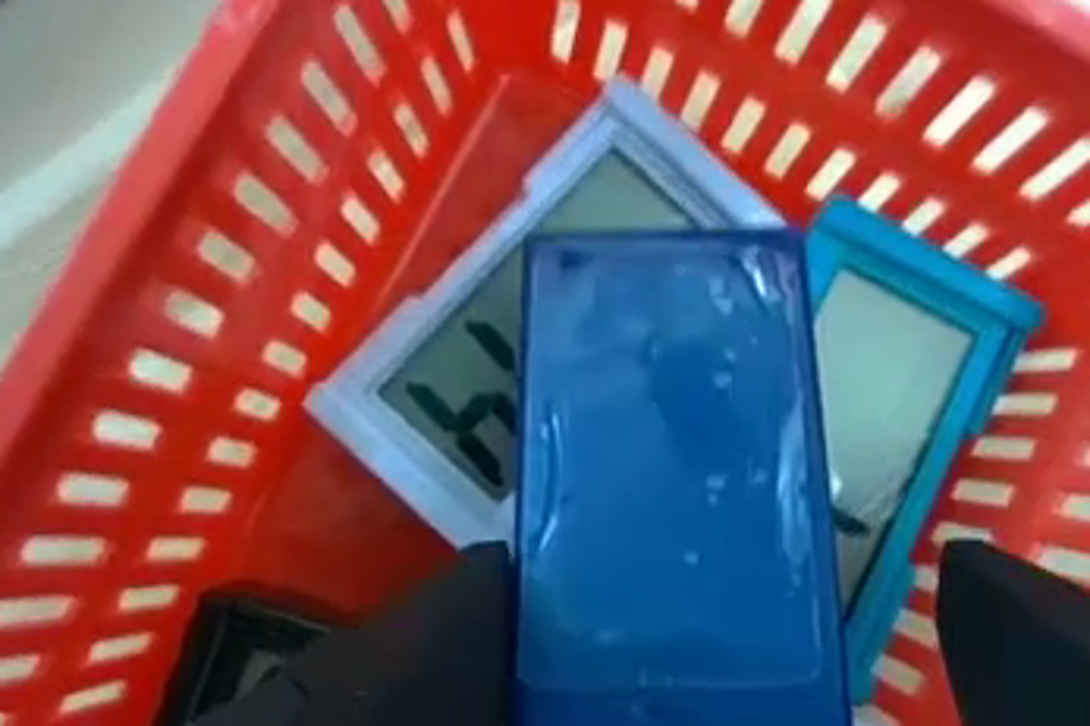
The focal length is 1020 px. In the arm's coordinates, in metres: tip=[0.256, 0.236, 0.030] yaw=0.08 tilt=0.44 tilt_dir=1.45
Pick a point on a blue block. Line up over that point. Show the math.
Blue block: at (673, 501)
Going straight down, the gripper lands at: (734, 576)
Gap right in the image: about -0.007 m
Gap up in the image: about 0.009 m
Image right, in the arm's axes = (cos(yaw), sin(yaw)) = (cos(0.08), sin(0.08)) = (0.997, 0.080)
Image up, in the arm's axes = (-sin(yaw), cos(yaw)) = (-0.080, 0.997)
Move = gap right * image right + gap up * image up = -0.007 * (0.997, 0.080) + 0.009 * (-0.080, 0.997) = (-0.008, 0.008) m
Target = tip + move = (0.256, 0.236) + (-0.008, 0.008) = (0.248, 0.244) m
Distance to move = sqrt((-0.008)^2 + 0.008^2) = 0.011 m
Lined up before the move (within 0.02 m)? 0.011 < 0.02, so yes
